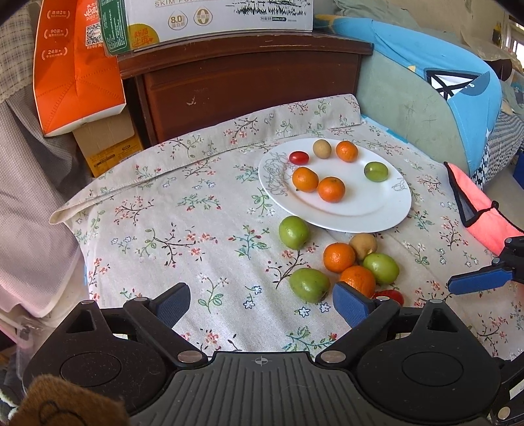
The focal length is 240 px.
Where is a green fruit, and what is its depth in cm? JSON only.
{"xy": [310, 284], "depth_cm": 18.8}
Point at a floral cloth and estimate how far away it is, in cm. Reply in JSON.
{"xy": [186, 210], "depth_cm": 27.2}
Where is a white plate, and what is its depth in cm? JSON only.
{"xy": [370, 206], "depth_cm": 27.3}
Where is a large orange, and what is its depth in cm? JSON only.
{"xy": [361, 278], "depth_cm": 18.7}
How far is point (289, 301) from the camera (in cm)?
20.2
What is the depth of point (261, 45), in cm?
29.4
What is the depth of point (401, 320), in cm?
8.0
